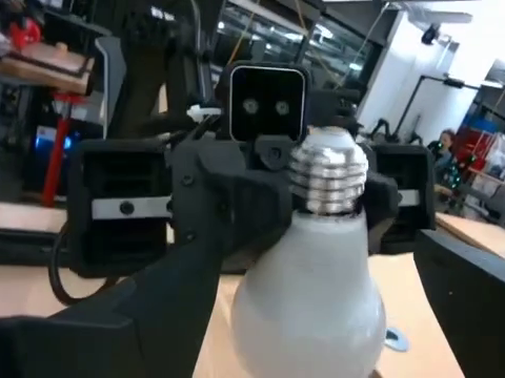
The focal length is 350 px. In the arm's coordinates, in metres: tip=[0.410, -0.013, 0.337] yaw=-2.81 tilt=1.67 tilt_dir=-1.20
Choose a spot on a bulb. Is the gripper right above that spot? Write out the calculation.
Bulb: pixel (307, 294)
Where the gripper would land: (327, 246)
Gap right in the image ≈ 0.000 m
Gap up in the image ≈ 0.000 m
Image right, in the arm's axes = (cos(yaw), sin(yaw)) = (cos(-2.81), sin(-2.81)) = (-0.946, -0.326)
Image up, in the arm's axes = (-sin(yaw), cos(yaw)) = (0.326, -0.946)
Move = gap right × image right + gap up × image up = 0.000 × (-0.946, -0.326) + 0.000 × (0.326, -0.946) = (0.000, 0.000) m
Goal = tip + move = (0.410, -0.013) + (0.000, 0.000) = (0.410, -0.013) m
Length of the move = √(0.000² + 0.000²) = 0.000 m
Lined up (within 0.02 m)? 0.000 < 0.02, so yes
